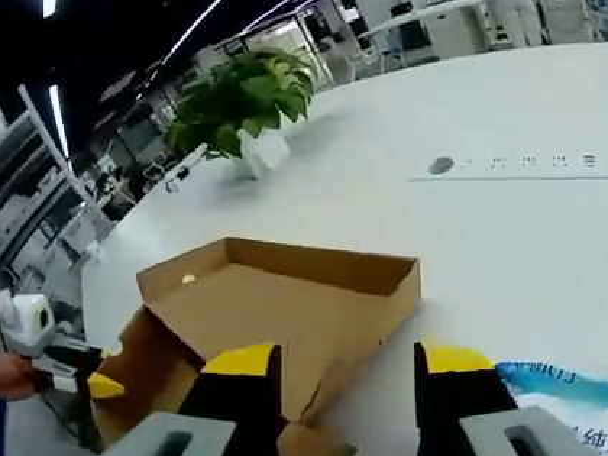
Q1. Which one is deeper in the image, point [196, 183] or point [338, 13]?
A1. point [338, 13]

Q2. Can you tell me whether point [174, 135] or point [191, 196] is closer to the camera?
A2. point [174, 135]

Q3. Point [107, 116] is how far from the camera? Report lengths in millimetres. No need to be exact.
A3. 4767 millimetres

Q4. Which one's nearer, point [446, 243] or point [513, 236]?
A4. point [513, 236]

